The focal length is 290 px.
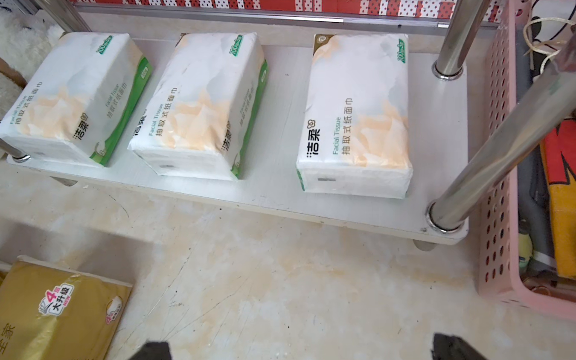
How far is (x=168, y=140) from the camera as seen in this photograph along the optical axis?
0.26 m

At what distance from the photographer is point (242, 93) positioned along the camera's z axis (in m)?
0.28

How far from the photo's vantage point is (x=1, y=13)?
435 millimetres

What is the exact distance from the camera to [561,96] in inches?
4.42

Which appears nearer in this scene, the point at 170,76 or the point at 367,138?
the point at 367,138

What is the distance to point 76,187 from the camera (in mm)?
407

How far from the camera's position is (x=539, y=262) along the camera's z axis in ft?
0.74

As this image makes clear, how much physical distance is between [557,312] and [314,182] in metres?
0.20

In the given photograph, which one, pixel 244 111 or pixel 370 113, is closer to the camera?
pixel 370 113

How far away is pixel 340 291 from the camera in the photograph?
0.29 metres

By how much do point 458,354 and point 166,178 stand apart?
0.962 ft

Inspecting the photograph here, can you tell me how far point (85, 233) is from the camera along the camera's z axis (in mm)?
372

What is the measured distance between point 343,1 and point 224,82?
351 mm

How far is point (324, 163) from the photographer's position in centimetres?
22.4

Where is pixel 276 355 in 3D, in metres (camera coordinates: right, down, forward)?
(-0.011, 0.162, 0.273)

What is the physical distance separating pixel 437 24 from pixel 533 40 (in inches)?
7.27

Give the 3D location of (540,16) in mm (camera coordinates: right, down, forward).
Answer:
(280, -167, 316)

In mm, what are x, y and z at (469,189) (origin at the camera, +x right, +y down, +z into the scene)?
(121, 6, 186)

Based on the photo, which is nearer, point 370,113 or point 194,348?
point 370,113

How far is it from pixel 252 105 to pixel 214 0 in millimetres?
380

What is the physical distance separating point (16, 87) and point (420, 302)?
23.41 inches
